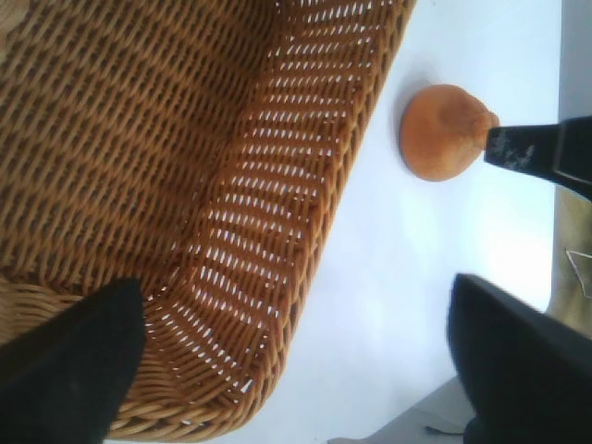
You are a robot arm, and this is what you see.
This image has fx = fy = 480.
Input: Any idea how far the basket at (140, 166) is from point (22, 280)? A rough figure will do.
Output: 8 centimeters.
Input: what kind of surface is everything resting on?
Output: it's a smooth, white surface, like a tabletop.
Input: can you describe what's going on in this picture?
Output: a big brown woven basket fills the left side of a white surface, with part of a pale tan item showing at its top left corner. a round orange object sits outside the basket on the right. dark gripper parts reach in from the edges, with one tip right by the orange object.
Input: Say the depth of the basket at (140, 166). A rough figure will do.
Output: 25 centimeters.
Input: depth of the orange at (443, 132)
A rough figure will do.
Output: 40 centimeters.
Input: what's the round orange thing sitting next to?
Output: it's next to a brown woven basket, near the tip of a black gripper finger.
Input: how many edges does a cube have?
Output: a cube has 12 edges.
